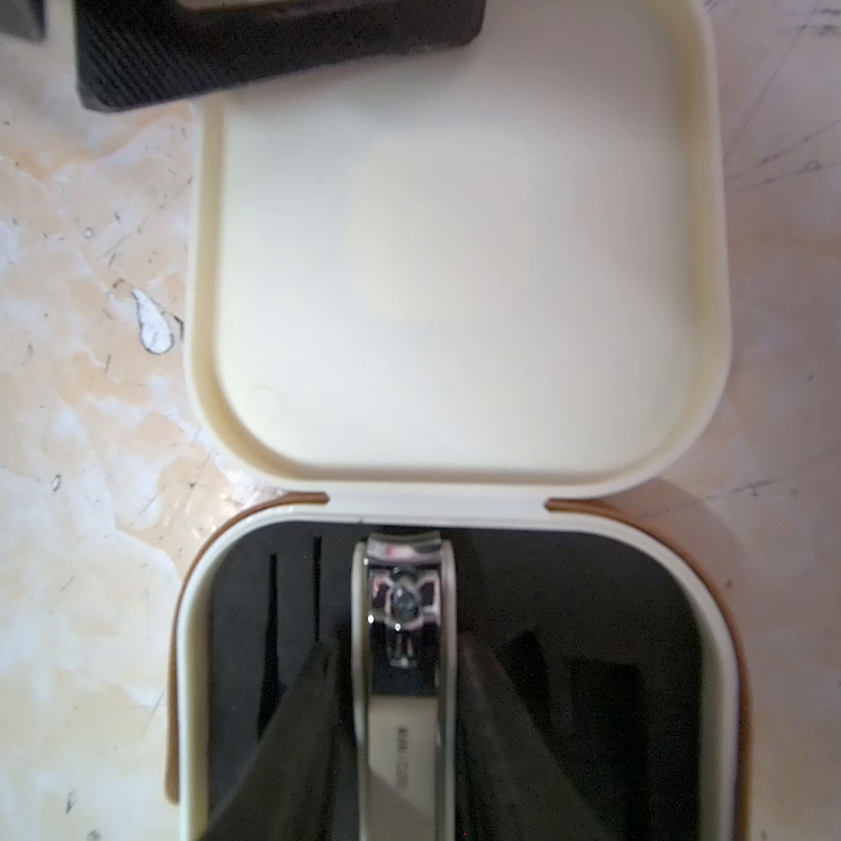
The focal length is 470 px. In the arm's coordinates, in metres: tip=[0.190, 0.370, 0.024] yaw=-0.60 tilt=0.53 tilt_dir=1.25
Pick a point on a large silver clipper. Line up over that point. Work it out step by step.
Large silver clipper: pixel (403, 604)
Where the gripper would land: (390, 685)
Error right in the image ≈ 0.004 m
Error up in the image ≈ 0.016 m
Image right, in the arm's axes = (cos(yaw), sin(yaw)) = (cos(-0.60), sin(-0.60)) = (0.825, -0.565)
Image up, in the arm's axes = (-sin(yaw), cos(yaw)) = (0.565, 0.825)
Move = error right × image right + error up × image up = 0.004 × (0.825, -0.565) + 0.016 × (0.565, 0.825) = (0.012, 0.011) m
New position = tip + move = (0.190, 0.370) + (0.012, 0.011) = (0.202, 0.381) m
Distance to move = √(0.012² + 0.011²) = 0.016 m
Lined up to begin with (within 0.02 m)? 0.016 < 0.02, so yes
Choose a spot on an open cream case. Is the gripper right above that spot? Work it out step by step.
Open cream case: pixel (458, 291)
Where the gripper would land: (390, 685)
Error right in the image ≈ 0.014 m
Error up in the image ≈ 0.076 m
Image right, in the arm's axes = (cos(yaw), sin(yaw)) = (cos(-0.60), sin(-0.60)) = (0.825, -0.565)
Image up, in the arm's axes = (-sin(yaw), cos(yaw)) = (0.565, 0.825)
Move = error right × image right + error up × image up = 0.014 × (0.825, -0.565) + 0.076 × (0.565, 0.825) = (0.054, 0.055) m
New position = tip + move = (0.190, 0.370) + (0.054, 0.055) = (0.244, 0.425) m
Distance to move = √(0.054² + 0.055²) = 0.077 m
Lined up (within 0.02 m)? 0.077 ≥ 0.02, so no
